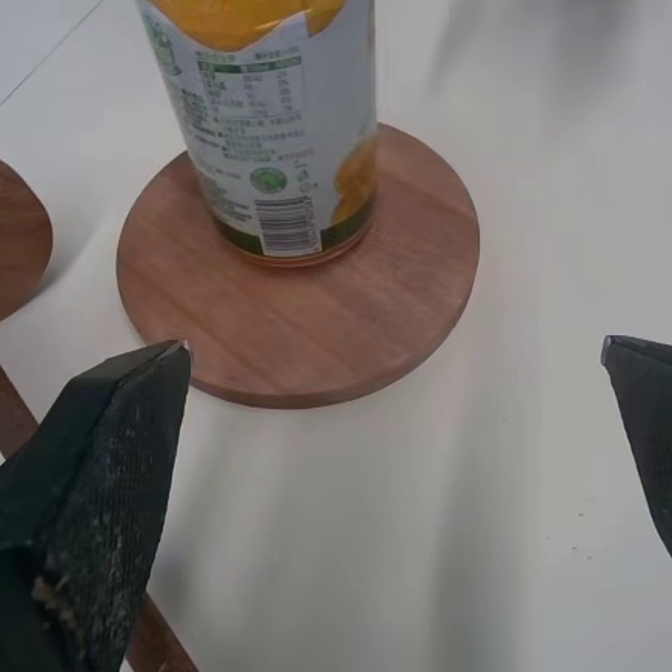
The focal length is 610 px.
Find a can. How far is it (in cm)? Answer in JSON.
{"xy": [260, 19], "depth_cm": 13.1}
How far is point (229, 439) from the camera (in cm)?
20.1
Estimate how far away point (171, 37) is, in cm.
13.6
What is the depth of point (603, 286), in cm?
22.4
